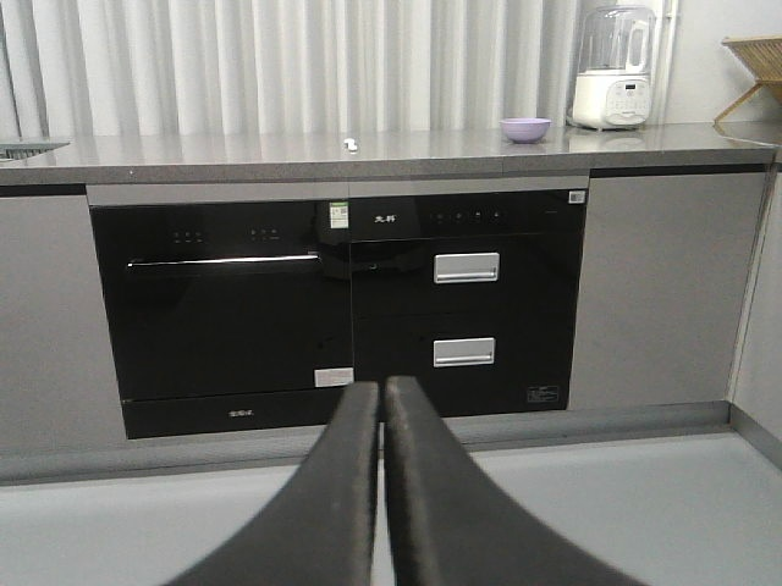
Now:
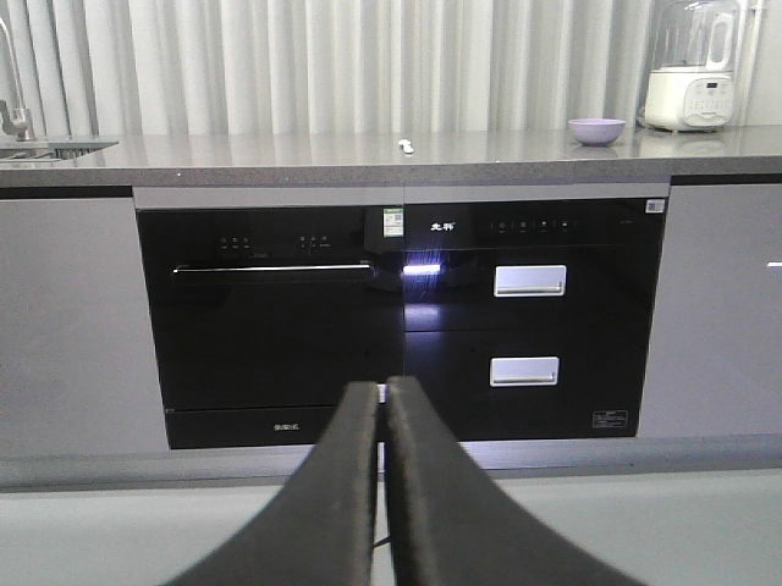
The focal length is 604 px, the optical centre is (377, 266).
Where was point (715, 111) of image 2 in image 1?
[634, 111]
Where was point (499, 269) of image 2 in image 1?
[438, 257]
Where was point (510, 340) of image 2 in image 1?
[450, 323]
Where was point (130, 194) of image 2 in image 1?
[83, 192]
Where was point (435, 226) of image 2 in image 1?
[378, 218]
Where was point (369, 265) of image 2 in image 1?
[318, 256]
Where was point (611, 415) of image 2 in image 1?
[544, 390]
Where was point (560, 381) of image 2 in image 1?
[496, 360]
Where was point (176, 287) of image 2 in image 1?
[130, 280]
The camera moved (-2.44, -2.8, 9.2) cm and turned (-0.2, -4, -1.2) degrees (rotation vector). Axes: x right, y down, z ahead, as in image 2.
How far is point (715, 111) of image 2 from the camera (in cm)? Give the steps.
In image 1: (634, 111)
Lens distortion: small
Without the rotation = (634, 111) rotated by (0.2, 4, 1.2) degrees = (689, 110)
Shift in x = 689 - 715 = -26 px
Pixels from centre = 689 - 377 = 312 px
Depth = (focal length * move right - pixels from centre * move ahead) / shift = (604 * (-2.44) - 312 * 9.2) / (-26) = (-1473.76 - 2870.4) / (-26) = -4344.16 / (-26) = 167.1 cm
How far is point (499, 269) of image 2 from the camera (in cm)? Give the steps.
In image 1: (438, 257)
Lens distortion: small
Without the rotation = (438, 257) rotated by (0.2, 4, 1.2) degrees = (481, 257)
Shift in x = 481 - 499 = -18 px
Pixels from centre = 481 - 377 = 104 px
Depth = (focal length * move right - pixels from centre * move ahead) / shift = (604 * (-2.44) - 104 * 9.2) / (-18) = (-1473.76 - 956.8) / (-18) = -2430.56 / (-18) = 135.0 cm
